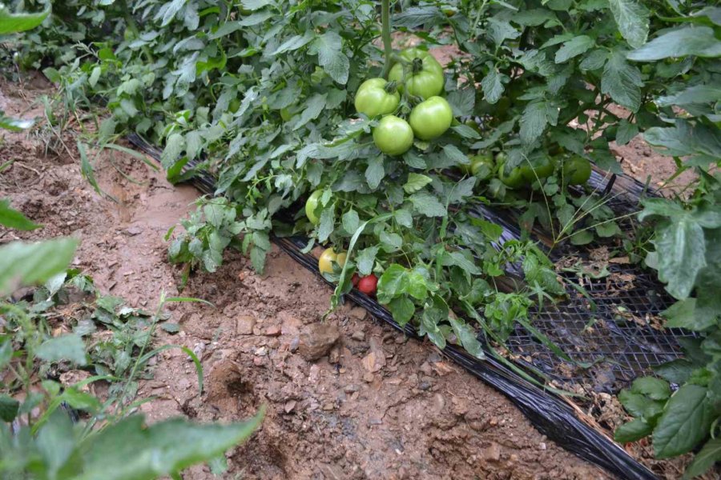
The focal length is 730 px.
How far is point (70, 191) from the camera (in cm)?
134.7
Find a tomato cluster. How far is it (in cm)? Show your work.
Position in the image: (412, 88)
Edge pixels: (384, 153), (428, 54)
Size in pixels = √((428 − 384)² + (153 − 54)²) = 108 px
Physical size ≈ 15.9 cm
Distance = focal length × physical size ÷ size in pixels = 730 × 15.9 ÷ 108 = 107.5 cm
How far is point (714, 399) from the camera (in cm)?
85.7
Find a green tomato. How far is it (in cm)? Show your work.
Position in the image: (419, 74)
Edge pixels: (399, 54), (442, 90)
Size in pixels = √((442 − 399)² + (90 − 54)²) = 56 px
Physical size ≈ 8.5 cm
Distance = focal length × physical size ÷ size in pixels = 730 × 8.5 ÷ 56 = 110.8 cm
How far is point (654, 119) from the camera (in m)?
1.119
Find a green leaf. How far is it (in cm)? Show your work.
Position in the image: (682, 422)
Edge pixels: (662, 458), (703, 387)
Size in pixels = √((703 − 662)² + (458 − 387)²) = 82 px
Physical size ≈ 9.9 cm
Distance = focal length × physical size ÷ size in pixels = 730 × 9.9 ÷ 82 = 88.1 cm
